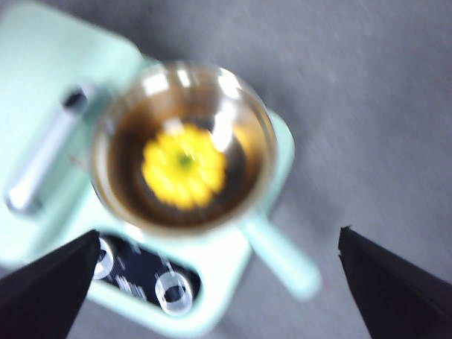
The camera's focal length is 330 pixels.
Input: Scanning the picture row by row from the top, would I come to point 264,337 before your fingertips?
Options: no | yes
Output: no
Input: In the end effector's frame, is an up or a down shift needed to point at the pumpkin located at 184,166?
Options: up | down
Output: down
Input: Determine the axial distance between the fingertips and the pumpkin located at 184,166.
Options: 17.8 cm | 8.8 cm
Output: 17.8 cm
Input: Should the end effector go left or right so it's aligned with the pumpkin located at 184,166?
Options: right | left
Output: left
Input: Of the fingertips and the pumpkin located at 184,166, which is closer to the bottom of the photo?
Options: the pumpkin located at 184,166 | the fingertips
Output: the fingertips
